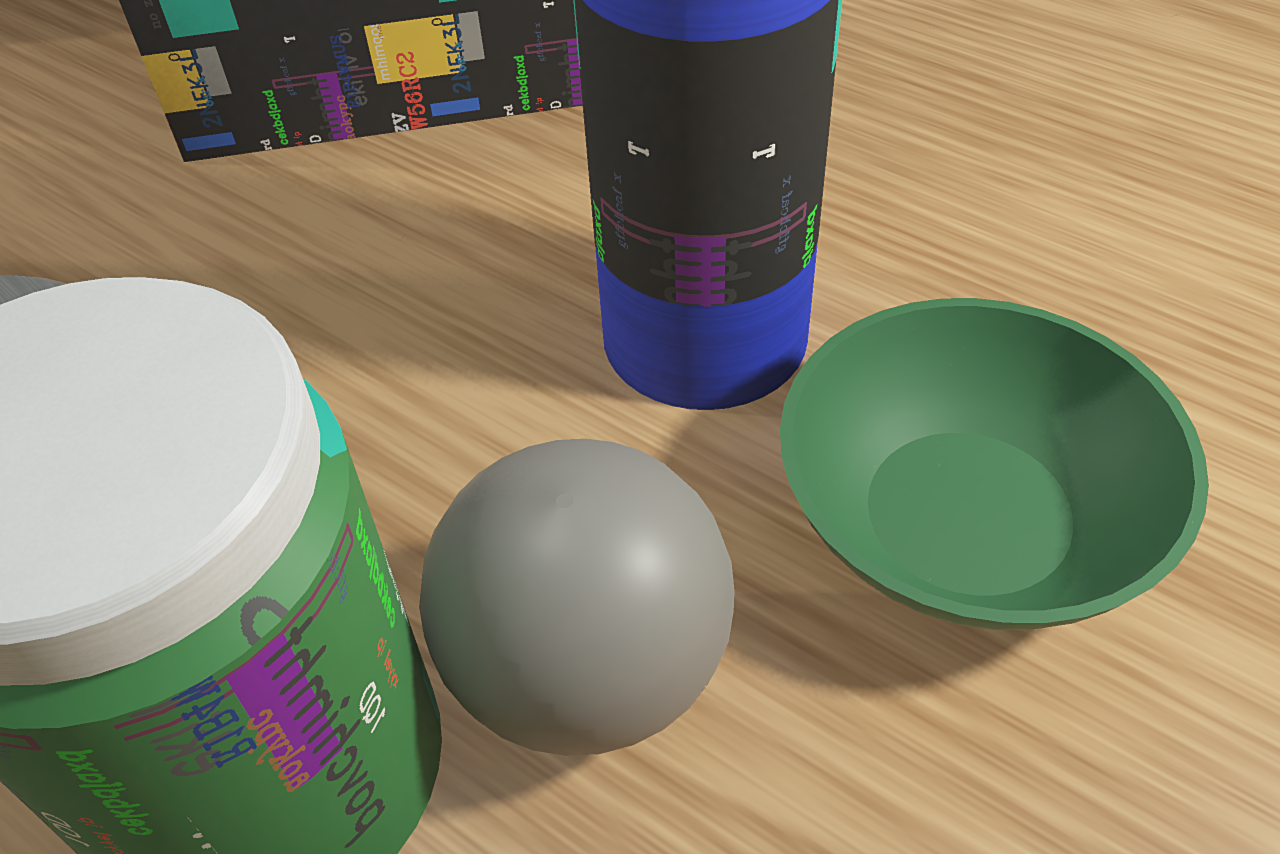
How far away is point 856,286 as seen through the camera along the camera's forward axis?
1.191 ft

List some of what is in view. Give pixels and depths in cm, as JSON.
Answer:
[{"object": "ball", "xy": [576, 597], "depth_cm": 22.4}]

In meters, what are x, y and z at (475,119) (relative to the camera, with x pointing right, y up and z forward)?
(-0.058, 0.108, 0.423)

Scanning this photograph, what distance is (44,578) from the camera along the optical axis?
0.16 metres

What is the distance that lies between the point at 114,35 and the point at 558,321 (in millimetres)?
244

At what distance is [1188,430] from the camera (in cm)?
28.3

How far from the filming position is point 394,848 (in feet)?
0.81

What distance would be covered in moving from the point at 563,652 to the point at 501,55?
0.25 meters

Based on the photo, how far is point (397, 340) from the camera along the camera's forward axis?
356 millimetres

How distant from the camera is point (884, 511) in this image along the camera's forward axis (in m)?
0.30

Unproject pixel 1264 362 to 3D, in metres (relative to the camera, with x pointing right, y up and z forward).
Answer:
(0.175, 0.018, 0.337)

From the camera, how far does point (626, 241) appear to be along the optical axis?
29.7cm

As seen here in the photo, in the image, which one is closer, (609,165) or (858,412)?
(609,165)

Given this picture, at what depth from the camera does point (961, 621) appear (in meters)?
0.26

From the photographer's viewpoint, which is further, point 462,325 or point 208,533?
point 462,325

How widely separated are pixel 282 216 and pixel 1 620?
257 millimetres

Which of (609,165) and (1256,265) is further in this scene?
(1256,265)

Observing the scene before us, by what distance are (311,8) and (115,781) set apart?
0.894 feet
